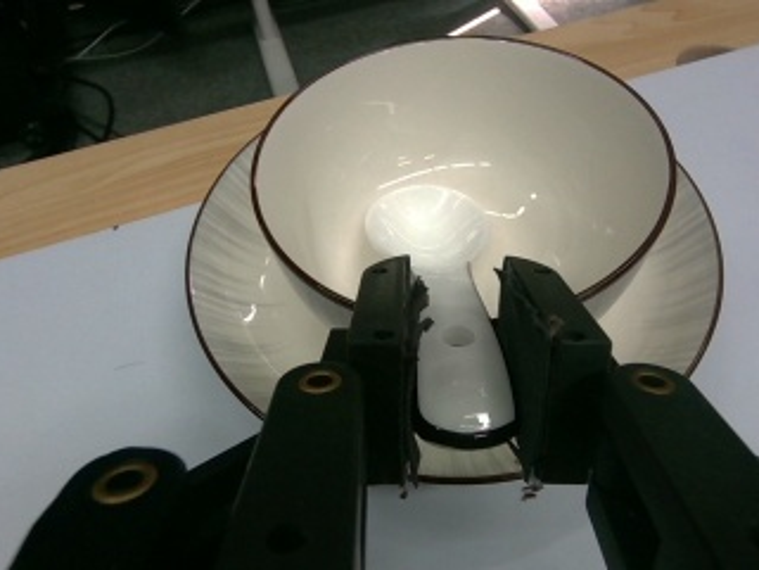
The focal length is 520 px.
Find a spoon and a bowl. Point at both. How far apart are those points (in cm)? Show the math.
Spoon: pixel (409, 219), depth ~ 17.5 cm
Bowl: pixel (487, 119), depth ~ 18.1 cm
Difference across the image ~ 4.5 cm
Depth difference = 18.1 - 17.5 = 0.6 cm
Distance = sqrt(difference across the image**2 + depth difference**2) = sqrt(4.5**2 + 0.6**2) = 4.5 cm
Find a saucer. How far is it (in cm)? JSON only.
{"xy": [262, 317], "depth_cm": 18.0}
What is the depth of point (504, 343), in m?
0.10
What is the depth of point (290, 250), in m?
0.15
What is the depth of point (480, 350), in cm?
9.6
